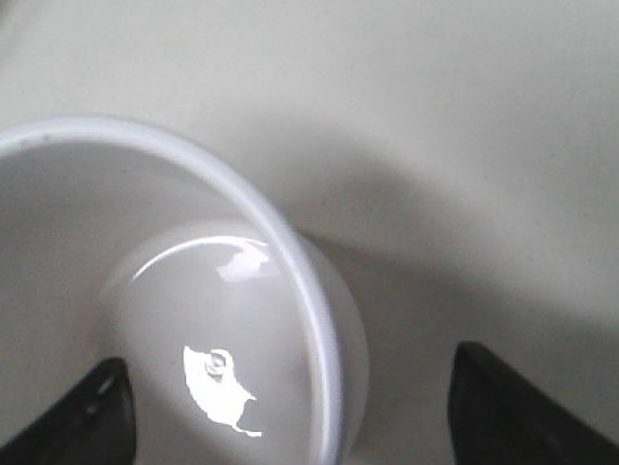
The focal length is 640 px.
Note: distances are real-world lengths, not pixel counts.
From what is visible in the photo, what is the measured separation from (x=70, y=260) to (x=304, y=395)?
0.233ft

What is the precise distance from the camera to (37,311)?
146mm

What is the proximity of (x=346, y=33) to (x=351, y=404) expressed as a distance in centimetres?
10.5

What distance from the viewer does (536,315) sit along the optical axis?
16.8 cm

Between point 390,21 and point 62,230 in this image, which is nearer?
point 62,230

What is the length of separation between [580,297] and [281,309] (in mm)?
78

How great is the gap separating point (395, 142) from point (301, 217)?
3.4cm

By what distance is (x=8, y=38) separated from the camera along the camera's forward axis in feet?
0.70

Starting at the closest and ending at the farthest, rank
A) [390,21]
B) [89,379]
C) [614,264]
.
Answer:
[89,379] < [614,264] < [390,21]

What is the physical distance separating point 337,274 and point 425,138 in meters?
0.04

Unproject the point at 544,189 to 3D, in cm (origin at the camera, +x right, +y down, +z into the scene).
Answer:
(6.1, -1.1, 17.1)

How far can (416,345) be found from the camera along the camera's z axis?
17.3 cm

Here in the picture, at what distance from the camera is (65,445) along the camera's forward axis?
85 mm

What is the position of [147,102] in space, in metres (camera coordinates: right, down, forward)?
(-0.050, -0.040, 0.198)

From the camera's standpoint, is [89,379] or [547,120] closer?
[89,379]

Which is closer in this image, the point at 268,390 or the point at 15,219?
the point at 15,219

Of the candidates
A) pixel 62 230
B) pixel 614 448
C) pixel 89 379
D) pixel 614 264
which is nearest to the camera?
pixel 614 448

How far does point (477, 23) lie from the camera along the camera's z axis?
181 mm

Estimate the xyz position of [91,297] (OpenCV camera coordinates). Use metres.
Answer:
(-0.058, 0.017, 0.171)

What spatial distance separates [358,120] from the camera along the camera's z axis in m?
0.18

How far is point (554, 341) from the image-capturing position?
6.54 inches

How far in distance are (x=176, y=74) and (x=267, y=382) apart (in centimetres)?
9.6

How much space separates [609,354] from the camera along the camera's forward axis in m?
0.16
